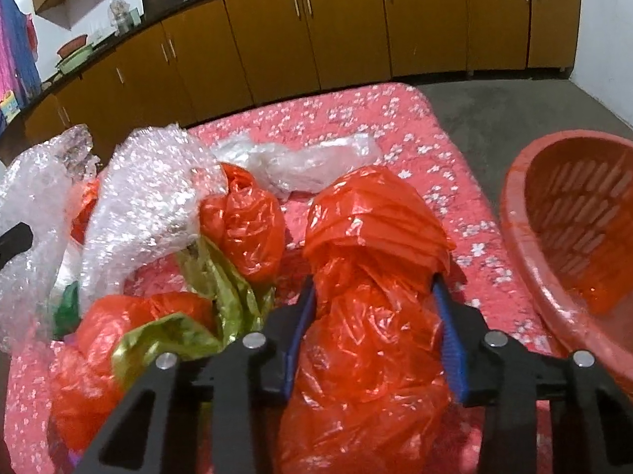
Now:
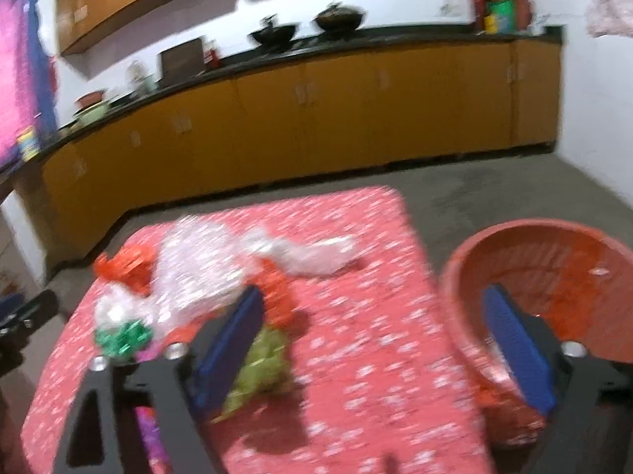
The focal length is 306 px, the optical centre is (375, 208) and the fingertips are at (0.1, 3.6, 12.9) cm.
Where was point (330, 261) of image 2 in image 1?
[340, 170]
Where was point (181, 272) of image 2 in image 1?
[116, 202]
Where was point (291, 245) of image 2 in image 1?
[284, 151]
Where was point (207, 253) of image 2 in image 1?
[153, 171]
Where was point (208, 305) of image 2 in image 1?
[148, 251]
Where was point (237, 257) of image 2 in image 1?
[192, 172]
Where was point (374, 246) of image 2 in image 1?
[402, 150]
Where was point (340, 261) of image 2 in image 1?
[355, 168]
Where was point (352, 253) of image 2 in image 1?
[371, 158]
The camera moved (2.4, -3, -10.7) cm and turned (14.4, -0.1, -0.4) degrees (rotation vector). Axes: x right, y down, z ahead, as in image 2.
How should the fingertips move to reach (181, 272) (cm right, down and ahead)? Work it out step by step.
Same point in image 1: (116, 202)
Lens distortion: too large to triangulate
Depth by eye ≈ 24.0 cm
Right of the camera ≈ -18.1 cm
Down from the camera ≈ 5.9 cm
From the fingertips = (right, down, depth) − fingertips = (-18.1, 5.9, 24.0) − (0.1, 3.6, 12.9) = (-18.2, 2.3, 11.1) cm
Is that point where the fingertips would close? no
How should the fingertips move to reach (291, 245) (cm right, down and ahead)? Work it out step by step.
Same point in image 1: (284, 151)
Lens distortion: too large to triangulate
Depth by eye ≈ 34.2 cm
Right of the camera ≈ -9.6 cm
Down from the camera ≈ 4.3 cm
From the fingertips = (right, down, depth) − fingertips = (-9.6, 4.3, 34.2) − (0.1, 3.6, 12.9) = (-9.7, 0.7, 21.3) cm
Is that point where the fingertips would close? no
